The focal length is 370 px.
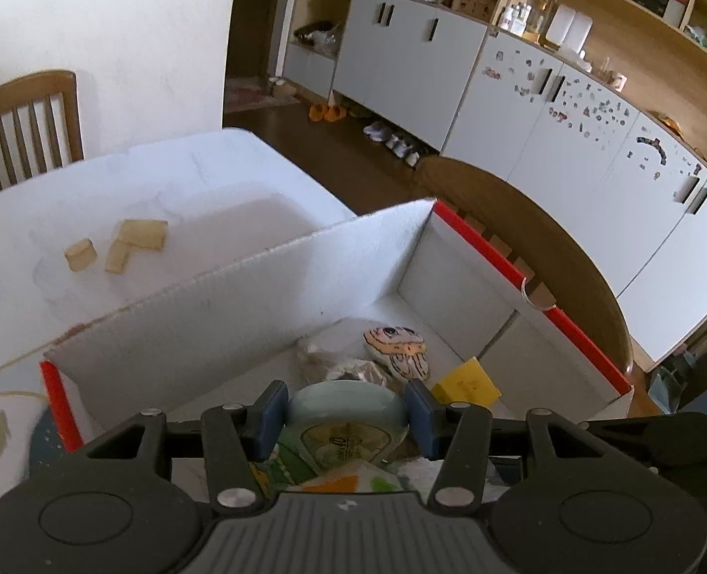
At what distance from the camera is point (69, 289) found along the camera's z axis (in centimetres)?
27.1

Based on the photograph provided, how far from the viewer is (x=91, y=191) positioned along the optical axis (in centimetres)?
36.2

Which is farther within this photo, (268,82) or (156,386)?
(268,82)

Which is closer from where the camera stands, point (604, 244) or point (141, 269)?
point (141, 269)

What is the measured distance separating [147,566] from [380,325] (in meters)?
0.295

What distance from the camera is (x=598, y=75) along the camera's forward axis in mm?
1351

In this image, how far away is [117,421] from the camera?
0.190 metres

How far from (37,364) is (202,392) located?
6.02 inches

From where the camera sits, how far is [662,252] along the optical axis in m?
1.251

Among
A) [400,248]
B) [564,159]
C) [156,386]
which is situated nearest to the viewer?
[156,386]

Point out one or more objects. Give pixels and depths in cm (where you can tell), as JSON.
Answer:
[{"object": "yellow carton", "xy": [467, 389], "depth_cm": 21.1}, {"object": "white cardboard box", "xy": [231, 312], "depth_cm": 21.3}, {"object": "white table", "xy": [211, 178], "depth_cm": 42.2}, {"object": "flat cartoon plush", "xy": [397, 354], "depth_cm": 27.1}, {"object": "crumpled clear bag", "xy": [335, 364]}, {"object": "pale green bottle", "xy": [345, 408], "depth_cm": 12.4}]

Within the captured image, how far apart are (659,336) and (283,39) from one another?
3.185 meters

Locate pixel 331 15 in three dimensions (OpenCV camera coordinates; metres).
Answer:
(-0.162, -2.148, 2.358)

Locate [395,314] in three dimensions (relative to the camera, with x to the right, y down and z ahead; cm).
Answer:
(3.9, 2.5, 33.9)

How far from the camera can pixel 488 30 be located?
56.49 inches

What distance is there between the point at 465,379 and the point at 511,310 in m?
0.077

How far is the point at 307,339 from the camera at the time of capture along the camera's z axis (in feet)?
0.968

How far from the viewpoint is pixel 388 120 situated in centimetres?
216.2
